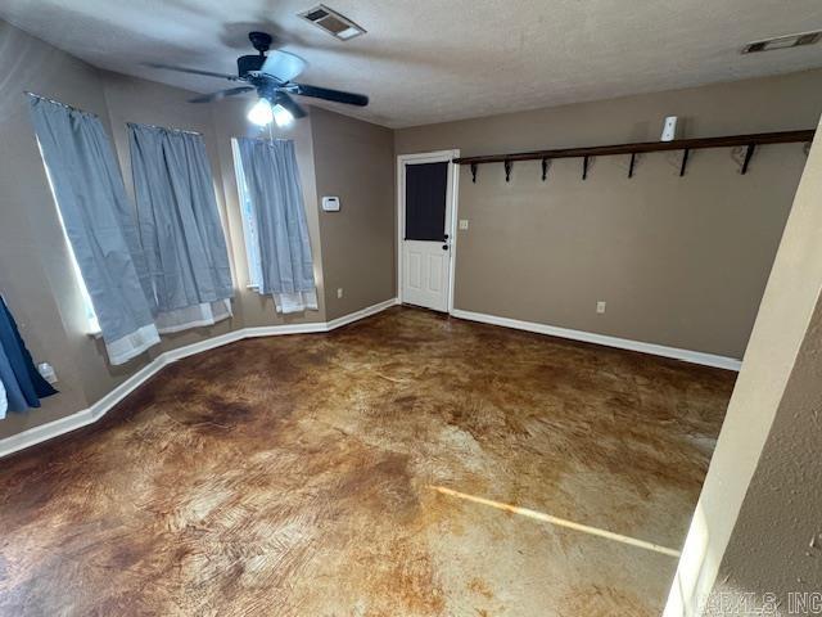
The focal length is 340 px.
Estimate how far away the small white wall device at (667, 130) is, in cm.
284.6
